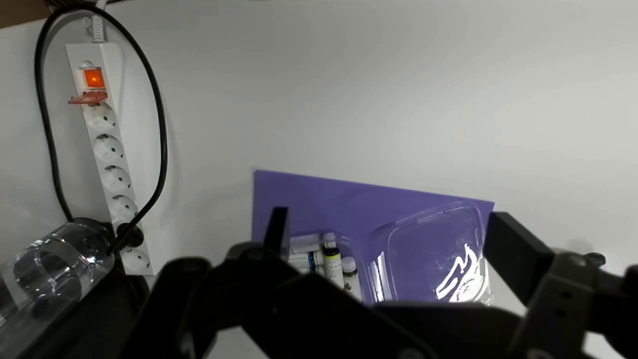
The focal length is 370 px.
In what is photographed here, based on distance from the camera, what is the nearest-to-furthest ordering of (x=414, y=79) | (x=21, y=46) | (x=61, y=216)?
(x=414, y=79)
(x=21, y=46)
(x=61, y=216)

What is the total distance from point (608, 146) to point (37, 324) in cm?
74.9

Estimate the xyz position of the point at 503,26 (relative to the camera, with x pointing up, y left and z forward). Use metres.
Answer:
(0.173, -0.202, 0.407)

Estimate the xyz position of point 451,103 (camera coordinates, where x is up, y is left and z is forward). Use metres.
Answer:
(0.095, -0.158, 0.443)

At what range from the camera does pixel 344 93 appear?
45.0 centimetres

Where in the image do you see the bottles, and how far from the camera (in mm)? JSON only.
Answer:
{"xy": [334, 268], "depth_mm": 514}

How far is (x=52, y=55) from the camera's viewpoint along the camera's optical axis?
469 mm

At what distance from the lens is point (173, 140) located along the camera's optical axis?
495 millimetres

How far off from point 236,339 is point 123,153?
0.359m

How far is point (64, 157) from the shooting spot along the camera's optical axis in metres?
0.525

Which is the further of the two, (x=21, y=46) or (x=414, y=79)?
(x=21, y=46)

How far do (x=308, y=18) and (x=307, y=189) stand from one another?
216 millimetres

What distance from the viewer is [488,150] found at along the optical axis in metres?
0.461

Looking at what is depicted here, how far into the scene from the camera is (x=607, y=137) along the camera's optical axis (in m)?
0.442

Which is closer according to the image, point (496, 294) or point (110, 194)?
point (110, 194)

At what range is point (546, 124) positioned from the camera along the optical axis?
44.3cm

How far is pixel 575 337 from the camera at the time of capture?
7.6 centimetres

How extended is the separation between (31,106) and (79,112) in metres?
0.071
